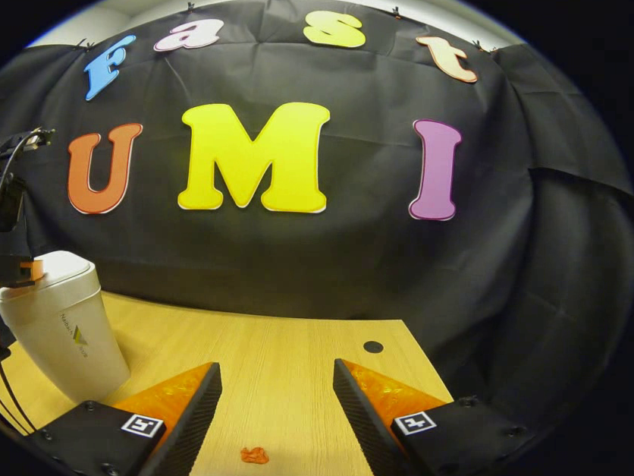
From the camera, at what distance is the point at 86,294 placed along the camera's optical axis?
9.43 inches

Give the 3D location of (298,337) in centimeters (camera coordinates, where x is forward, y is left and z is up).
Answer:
(58.6, 4.2, -29.3)

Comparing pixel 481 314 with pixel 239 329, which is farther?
pixel 481 314

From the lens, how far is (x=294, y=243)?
0.605m

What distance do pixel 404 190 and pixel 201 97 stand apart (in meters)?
0.618

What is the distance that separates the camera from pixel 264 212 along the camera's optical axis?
0.577 meters

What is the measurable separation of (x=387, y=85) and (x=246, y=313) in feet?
2.915

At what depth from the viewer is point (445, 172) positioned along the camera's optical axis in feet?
2.025

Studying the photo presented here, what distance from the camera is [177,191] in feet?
1.760

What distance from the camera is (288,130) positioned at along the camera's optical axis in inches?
21.61

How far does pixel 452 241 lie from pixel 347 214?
0.351 m

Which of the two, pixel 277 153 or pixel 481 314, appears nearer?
pixel 277 153

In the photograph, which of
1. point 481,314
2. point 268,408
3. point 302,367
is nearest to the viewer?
point 268,408

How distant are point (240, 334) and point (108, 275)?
0.490 metres

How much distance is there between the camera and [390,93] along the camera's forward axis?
1.890ft

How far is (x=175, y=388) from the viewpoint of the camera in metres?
0.088

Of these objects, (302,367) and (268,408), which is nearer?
(268,408)

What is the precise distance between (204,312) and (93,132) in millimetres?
778

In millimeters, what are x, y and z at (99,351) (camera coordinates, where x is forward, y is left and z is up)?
(255, 380, -225)

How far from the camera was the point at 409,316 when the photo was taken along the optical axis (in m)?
0.712

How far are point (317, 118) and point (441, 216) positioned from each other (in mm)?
452

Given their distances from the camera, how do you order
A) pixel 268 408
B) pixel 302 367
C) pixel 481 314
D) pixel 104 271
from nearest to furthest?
pixel 268 408
pixel 302 367
pixel 104 271
pixel 481 314

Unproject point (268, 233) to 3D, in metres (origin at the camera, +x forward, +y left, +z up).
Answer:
(0.590, 0.120, 0.013)
